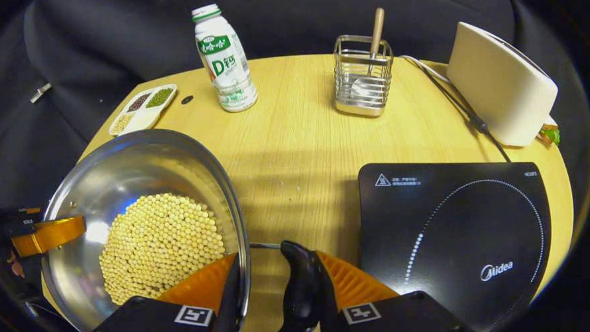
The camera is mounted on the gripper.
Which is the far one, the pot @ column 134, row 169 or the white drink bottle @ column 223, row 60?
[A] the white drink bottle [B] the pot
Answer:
[A]
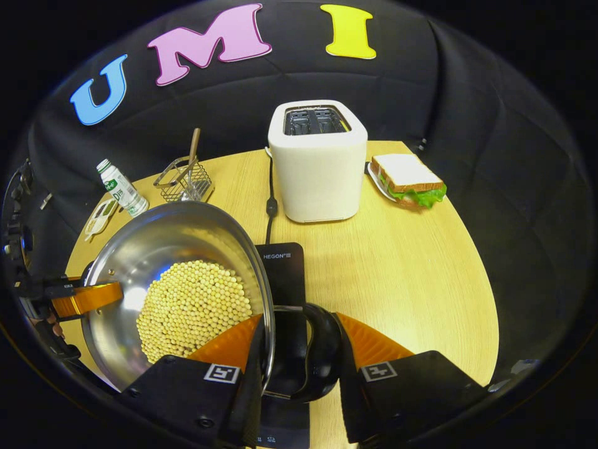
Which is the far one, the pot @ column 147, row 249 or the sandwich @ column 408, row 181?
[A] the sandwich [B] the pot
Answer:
[A]
